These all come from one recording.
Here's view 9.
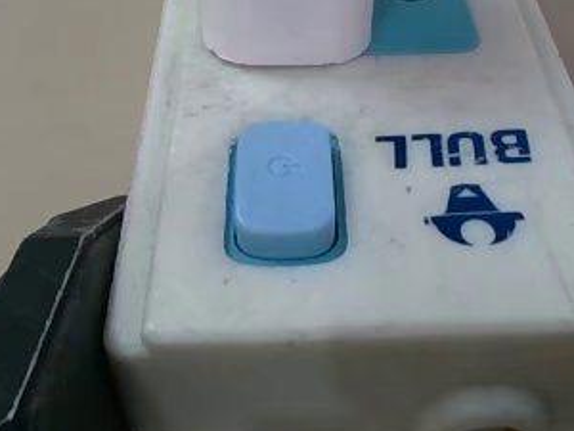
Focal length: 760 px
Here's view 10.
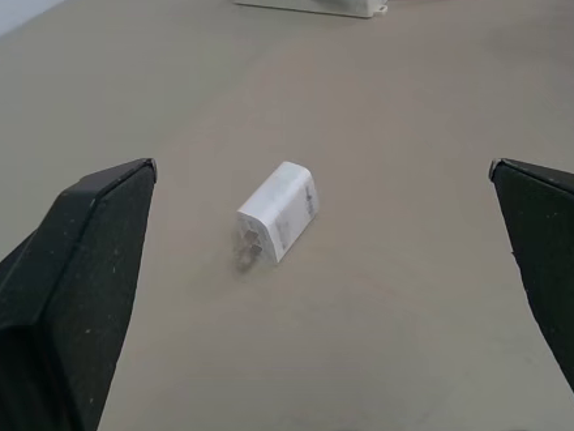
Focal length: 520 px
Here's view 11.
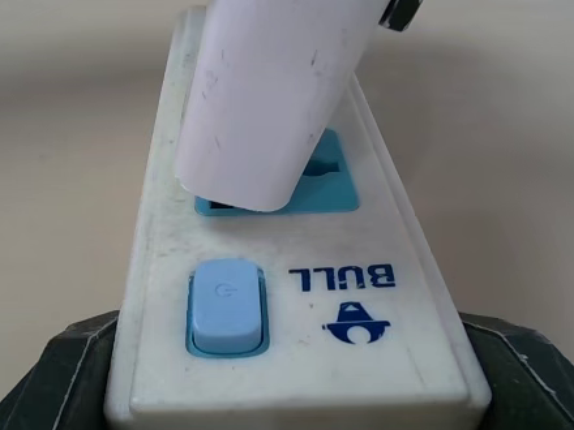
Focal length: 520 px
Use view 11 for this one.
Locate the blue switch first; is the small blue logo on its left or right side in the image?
right

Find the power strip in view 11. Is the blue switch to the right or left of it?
left

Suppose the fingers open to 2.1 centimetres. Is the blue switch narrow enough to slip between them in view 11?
yes

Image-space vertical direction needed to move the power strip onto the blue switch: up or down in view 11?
up

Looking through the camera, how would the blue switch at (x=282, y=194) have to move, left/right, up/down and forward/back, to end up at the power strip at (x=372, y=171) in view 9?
1.0 centimetres right, 0.2 centimetres up, 0.7 centimetres forward

